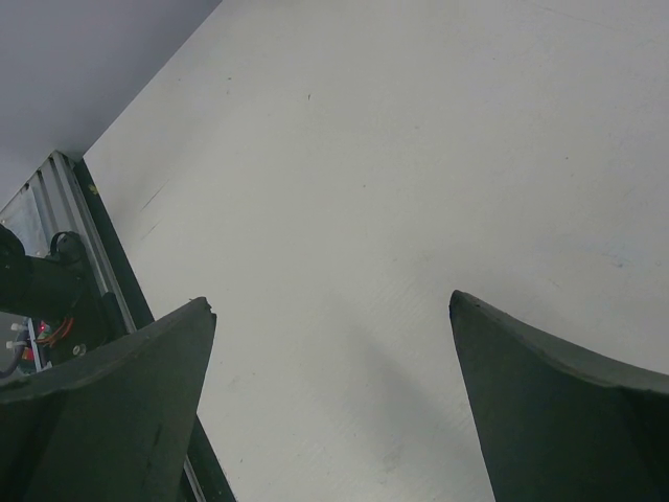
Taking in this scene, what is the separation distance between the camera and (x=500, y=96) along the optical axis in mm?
322

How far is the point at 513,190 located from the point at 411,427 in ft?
0.581

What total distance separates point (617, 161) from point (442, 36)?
0.197 metres

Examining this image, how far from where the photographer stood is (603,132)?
0.904ft

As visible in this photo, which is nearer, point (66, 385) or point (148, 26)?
point (66, 385)

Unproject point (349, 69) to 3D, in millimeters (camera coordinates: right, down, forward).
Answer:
(14, -190, 412)

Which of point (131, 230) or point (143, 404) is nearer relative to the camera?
point (143, 404)

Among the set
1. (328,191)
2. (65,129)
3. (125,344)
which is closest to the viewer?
(125,344)

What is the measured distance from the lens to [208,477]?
31.6 centimetres

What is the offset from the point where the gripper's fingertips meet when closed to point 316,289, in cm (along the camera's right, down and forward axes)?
(-1.5, 0.9, 18.4)

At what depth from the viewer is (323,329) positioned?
316 millimetres

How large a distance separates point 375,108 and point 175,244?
249 mm

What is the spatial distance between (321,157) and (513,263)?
0.199 m

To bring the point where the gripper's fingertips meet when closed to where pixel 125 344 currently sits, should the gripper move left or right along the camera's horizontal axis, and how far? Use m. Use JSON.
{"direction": "left", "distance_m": 0.050}

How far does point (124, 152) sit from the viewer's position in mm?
553

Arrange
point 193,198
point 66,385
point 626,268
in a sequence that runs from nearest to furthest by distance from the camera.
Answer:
point 66,385, point 626,268, point 193,198

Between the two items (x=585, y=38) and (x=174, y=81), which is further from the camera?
(x=174, y=81)

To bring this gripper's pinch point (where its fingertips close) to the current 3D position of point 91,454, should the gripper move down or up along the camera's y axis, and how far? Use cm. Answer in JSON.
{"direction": "down", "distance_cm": 1.9}

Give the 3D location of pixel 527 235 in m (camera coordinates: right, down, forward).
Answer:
(0.129, -0.014, 0.273)

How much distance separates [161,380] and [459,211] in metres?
0.248

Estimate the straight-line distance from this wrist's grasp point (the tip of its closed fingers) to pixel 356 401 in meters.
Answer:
0.159

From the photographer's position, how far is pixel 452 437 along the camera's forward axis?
24.9 cm

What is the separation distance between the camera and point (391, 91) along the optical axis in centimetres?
37.5

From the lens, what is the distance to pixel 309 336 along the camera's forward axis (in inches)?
12.58

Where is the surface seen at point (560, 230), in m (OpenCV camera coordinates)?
(0.147, -0.017, 0.265)

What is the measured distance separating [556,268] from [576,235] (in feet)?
0.082

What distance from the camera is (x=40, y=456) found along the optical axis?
0.062 meters
